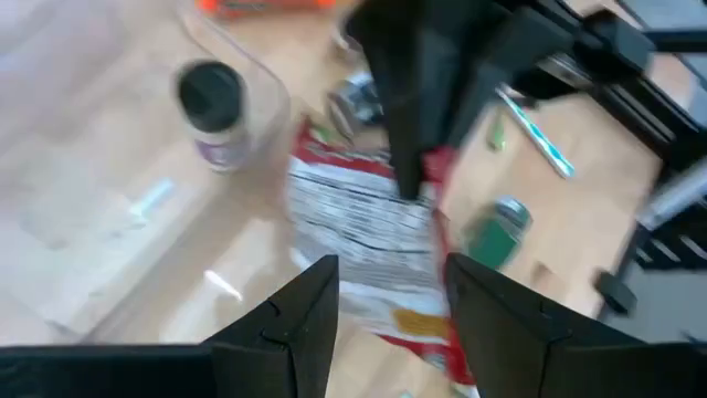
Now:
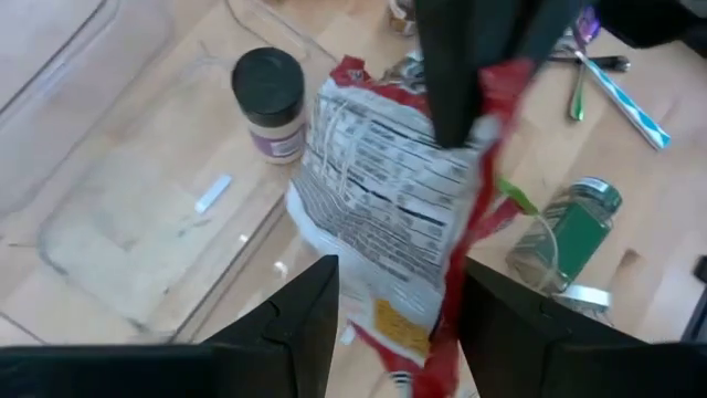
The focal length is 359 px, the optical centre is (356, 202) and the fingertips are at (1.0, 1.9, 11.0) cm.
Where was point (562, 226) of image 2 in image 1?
[482, 240]
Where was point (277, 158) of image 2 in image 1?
[220, 165]
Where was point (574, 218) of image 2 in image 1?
[492, 233]
